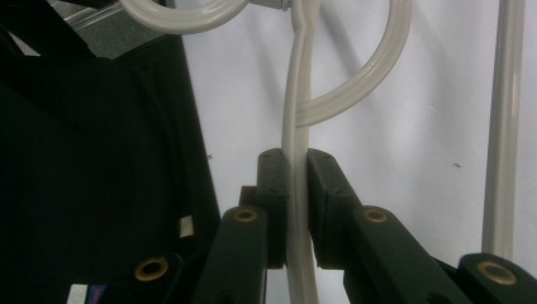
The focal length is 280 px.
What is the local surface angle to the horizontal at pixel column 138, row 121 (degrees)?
35 degrees.
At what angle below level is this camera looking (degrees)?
70 degrees.
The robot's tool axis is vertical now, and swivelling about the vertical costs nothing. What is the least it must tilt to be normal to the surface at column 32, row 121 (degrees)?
52 degrees.
